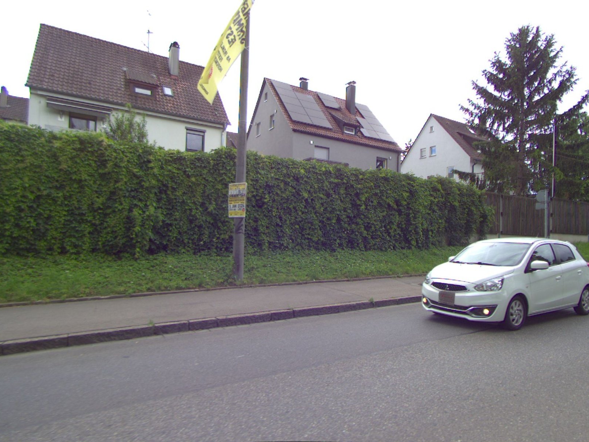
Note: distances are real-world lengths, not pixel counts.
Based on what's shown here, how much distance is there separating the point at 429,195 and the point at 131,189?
37.7ft

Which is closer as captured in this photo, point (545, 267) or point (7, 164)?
point (545, 267)

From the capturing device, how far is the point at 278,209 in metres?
11.8

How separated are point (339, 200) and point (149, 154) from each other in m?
6.48

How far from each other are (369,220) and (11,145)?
1085cm

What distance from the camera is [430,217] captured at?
50.5ft

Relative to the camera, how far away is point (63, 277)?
7745 mm

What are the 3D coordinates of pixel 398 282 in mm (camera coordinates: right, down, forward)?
(2825, 1612, 9804)

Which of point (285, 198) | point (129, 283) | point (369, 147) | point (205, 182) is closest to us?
point (129, 283)

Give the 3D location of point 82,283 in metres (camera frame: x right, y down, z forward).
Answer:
(-4.52, 1.29, 7.77)

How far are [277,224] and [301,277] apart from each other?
2.39 metres

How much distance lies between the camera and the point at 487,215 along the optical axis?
18099 millimetres

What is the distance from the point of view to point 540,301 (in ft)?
20.8

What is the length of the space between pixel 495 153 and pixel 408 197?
16.9 meters

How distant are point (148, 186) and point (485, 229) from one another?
15654 millimetres

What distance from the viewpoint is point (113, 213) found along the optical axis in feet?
31.0

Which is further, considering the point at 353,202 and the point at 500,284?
the point at 353,202

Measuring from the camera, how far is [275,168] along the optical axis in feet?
39.4

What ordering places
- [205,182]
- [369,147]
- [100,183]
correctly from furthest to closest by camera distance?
1. [369,147]
2. [205,182]
3. [100,183]

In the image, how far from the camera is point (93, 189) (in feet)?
30.6

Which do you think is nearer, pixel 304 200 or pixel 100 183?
pixel 100 183

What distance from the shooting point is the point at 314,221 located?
12486mm

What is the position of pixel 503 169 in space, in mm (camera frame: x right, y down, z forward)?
(14025, -3339, 24185)
